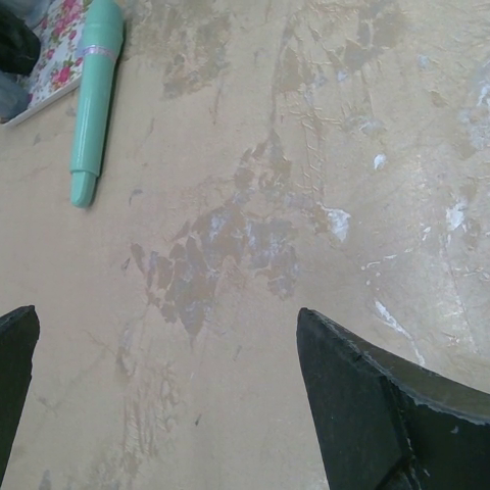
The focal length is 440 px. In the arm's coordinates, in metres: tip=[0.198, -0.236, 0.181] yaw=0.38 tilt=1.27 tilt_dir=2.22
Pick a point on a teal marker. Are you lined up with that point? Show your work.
Teal marker: pixel (98, 61)
Spot straight below the gripper: (355, 355)
Offset right in the picture ≈ -0.222 m
Offset up in the picture ≈ 0.319 m
Picture right, in the arm's axes = (cos(yaw), sin(yaw)) = (cos(0.38), sin(0.38)) = (0.929, 0.371)
Picture up, in the arm's axes = (-sin(yaw), cos(yaw)) = (-0.371, 0.929)
Move = offset right · picture right + offset up · picture up = -0.222 · (0.929, 0.371) + 0.319 · (-0.371, 0.929) = (-0.325, 0.214) m
Goal = tip + move = (0.198, -0.236) + (-0.325, 0.214) = (-0.127, -0.022) m
Length of the move = √((-0.325)² + 0.214²) = 0.389 m
Lined up (within 0.02 m)? 0.389 ≥ 0.02, so no
